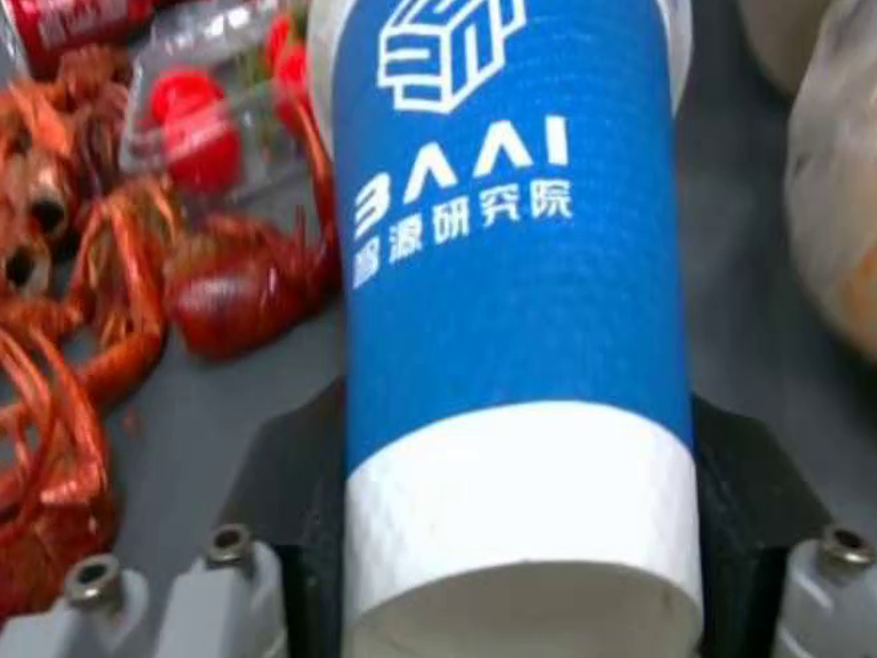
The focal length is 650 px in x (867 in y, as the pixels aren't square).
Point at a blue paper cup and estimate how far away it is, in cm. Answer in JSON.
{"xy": [513, 254], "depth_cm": 8.7}
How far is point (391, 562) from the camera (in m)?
0.083
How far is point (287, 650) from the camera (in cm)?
8.5
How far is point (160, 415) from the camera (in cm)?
19.1
